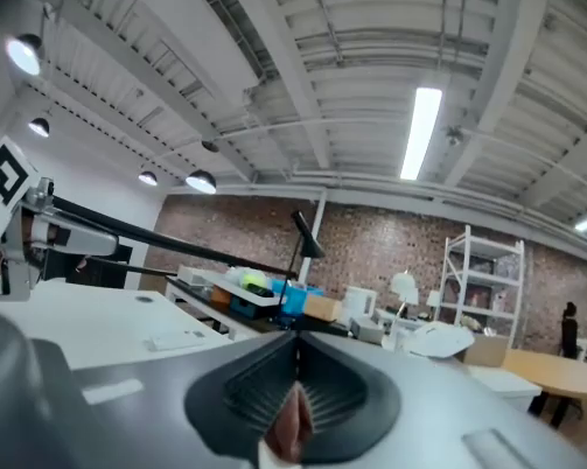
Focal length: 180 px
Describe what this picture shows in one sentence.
A wide-angle view from a gripper shows an indoor workspace with tables, a cluttered bench, a white shelving unit, a brick wall and a white ceiling with lights.
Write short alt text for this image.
A gripper's fisheye view of a brick-walled workshop with tables and lamps.
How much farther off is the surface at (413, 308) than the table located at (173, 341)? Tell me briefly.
Approximately 1.78 m.
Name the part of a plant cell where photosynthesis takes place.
The chloroplast
